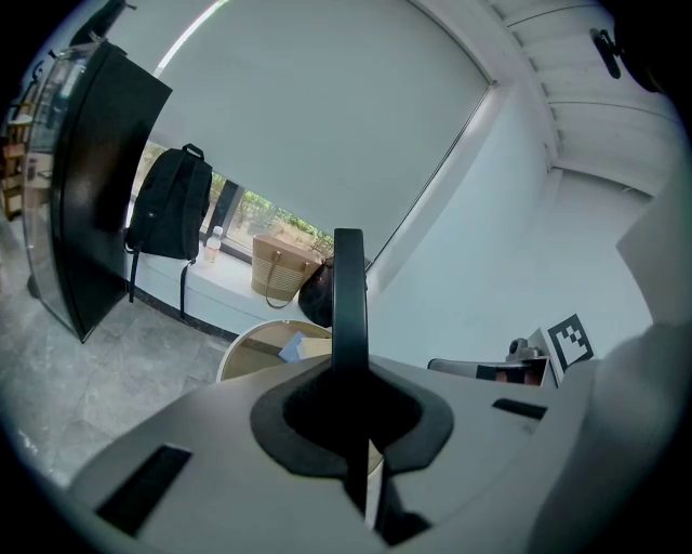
### What's the depth to the point at [495, 233]? I need it in millimeters.
769

### Camera-wise, the point at [214, 274] or the point at [402, 147], which is closer?
point at [214, 274]

### How long would a straight line from the point at [344, 136] to the point at [402, 147] be? I need it in millimeters.
354

### Depth reading at the point at [334, 203]? I need it in millimeters.
857

### How far is the point at [214, 274] away from the point at [495, 233]? I need it in millimeters.
1576

### How far from the camera would you say the point at [217, 248] is? I need it in millimeters.
691

### How far away does the point at [202, 316] sit from the point where this was shot? I need it in millimeters.
712

### Estimate how far from the lens the point at [344, 136] is. I need it in millimeters.
704

